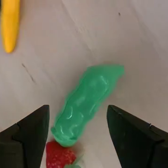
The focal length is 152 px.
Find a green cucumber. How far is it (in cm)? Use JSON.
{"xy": [85, 105], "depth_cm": 11.8}
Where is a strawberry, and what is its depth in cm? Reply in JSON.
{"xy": [59, 155], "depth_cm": 13.9}
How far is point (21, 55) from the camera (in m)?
0.153
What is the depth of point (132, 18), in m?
0.122
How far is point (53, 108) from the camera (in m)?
0.155
